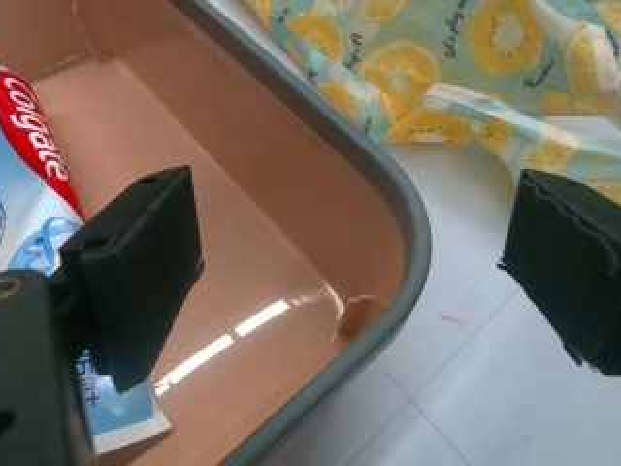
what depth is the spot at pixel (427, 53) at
22.7 cm
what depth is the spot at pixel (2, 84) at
19.9 cm
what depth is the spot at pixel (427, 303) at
19.2 cm
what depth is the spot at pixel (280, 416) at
8.3 cm
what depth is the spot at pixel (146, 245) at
8.2 cm
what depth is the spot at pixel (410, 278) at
10.2 cm
